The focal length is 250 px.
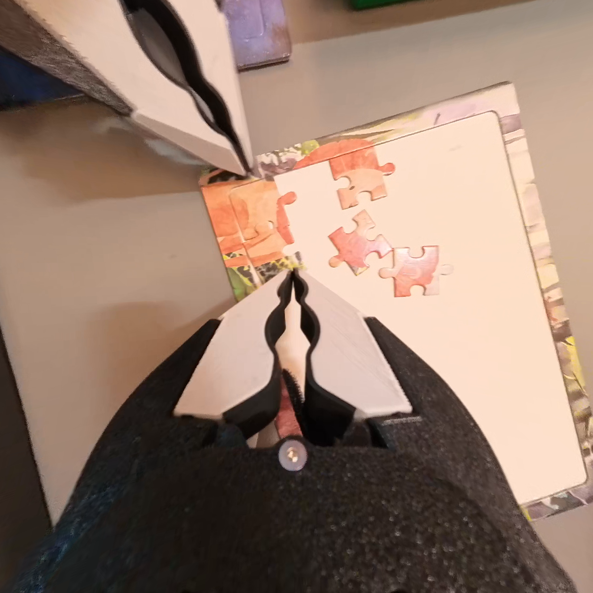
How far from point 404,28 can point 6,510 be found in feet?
1.308

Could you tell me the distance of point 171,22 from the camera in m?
0.099

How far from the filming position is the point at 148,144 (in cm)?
16.2

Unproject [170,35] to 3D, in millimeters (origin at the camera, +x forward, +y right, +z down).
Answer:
(105, -53, -110)

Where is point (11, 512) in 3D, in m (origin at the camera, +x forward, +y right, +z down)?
(0.157, -0.179, 0.136)

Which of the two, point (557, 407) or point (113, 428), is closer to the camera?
point (113, 428)

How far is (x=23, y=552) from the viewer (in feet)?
0.518

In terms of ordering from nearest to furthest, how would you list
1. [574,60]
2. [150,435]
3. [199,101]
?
[150,435] < [199,101] < [574,60]

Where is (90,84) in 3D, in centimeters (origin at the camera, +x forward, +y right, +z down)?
(8.8, -7.3, -7.5)

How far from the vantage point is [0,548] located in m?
0.153

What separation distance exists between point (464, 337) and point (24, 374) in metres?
0.300

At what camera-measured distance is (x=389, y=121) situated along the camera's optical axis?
6.53 inches

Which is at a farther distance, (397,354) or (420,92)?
(420,92)

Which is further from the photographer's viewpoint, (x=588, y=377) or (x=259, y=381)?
(x=588, y=377)

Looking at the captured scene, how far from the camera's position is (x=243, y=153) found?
0.141 metres

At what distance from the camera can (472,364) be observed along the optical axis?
174 millimetres

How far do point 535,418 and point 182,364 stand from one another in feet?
0.780

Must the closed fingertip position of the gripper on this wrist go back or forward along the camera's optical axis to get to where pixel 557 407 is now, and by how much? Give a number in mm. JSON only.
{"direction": "forward", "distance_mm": 25}

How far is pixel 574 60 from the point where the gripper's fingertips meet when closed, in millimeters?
235

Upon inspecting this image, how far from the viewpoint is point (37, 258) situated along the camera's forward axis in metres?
0.164

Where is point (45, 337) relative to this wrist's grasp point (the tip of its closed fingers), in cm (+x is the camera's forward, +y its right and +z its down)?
(1.4, -16.7, 4.2)

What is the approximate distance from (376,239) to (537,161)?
0.122 meters

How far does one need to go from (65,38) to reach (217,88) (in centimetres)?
5.3

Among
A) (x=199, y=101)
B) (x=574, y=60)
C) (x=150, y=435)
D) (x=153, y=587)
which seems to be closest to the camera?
(x=153, y=587)

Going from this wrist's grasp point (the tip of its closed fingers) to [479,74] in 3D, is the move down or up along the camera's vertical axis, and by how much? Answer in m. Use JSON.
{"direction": "up", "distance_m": 0.133}

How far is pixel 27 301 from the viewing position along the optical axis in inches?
6.49

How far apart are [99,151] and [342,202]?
0.163 metres
